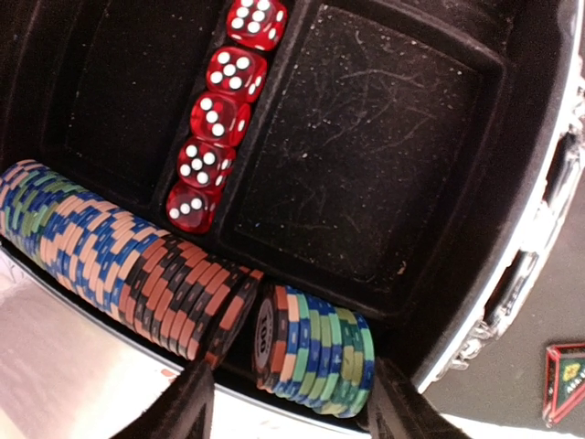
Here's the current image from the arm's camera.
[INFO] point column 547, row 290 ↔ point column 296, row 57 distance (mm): 150
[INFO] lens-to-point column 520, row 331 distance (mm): 115
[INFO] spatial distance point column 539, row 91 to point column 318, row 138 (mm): 77
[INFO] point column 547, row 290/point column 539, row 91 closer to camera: point column 539, row 91
